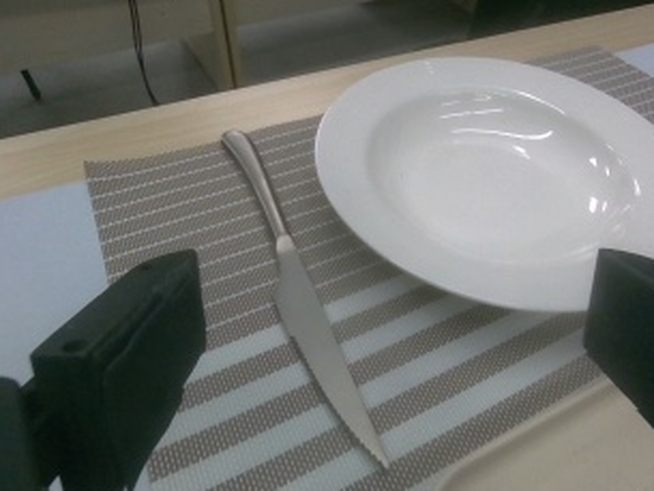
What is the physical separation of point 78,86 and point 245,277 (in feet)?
5.323

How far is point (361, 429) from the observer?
189mm

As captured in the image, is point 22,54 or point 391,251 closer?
point 391,251

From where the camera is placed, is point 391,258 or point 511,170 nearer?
point 391,258

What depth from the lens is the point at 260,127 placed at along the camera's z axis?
36.0cm

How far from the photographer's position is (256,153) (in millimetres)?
301

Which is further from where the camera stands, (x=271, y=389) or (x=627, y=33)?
(x=627, y=33)

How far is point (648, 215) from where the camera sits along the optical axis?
23.5cm

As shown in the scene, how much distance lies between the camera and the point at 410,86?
1.008 feet

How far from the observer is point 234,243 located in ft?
0.848

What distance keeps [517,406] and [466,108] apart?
199mm

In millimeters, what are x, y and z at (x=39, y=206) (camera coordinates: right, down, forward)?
(-166, -22, 276)

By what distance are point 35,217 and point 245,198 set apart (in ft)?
0.385

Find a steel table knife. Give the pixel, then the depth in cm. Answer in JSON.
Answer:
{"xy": [305, 311], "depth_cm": 22.7}

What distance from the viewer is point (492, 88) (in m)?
0.311

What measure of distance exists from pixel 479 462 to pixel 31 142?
0.359m

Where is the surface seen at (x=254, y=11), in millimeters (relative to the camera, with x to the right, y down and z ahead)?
(-204, -658, 1312)

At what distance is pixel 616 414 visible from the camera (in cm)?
19.1
